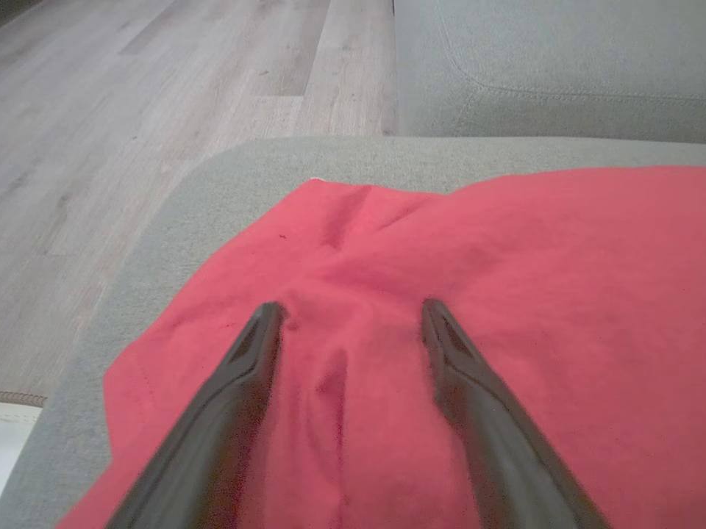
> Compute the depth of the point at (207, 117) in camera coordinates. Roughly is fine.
Approx. 100 cm.
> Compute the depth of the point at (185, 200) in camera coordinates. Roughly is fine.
Approx. 27 cm.
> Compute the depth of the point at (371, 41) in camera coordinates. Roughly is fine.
Approx. 127 cm.
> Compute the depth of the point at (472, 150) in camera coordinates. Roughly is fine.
Approx. 27 cm.
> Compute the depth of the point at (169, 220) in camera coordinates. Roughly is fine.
Approx. 26 cm.
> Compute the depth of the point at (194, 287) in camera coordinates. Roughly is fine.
Approx. 16 cm.
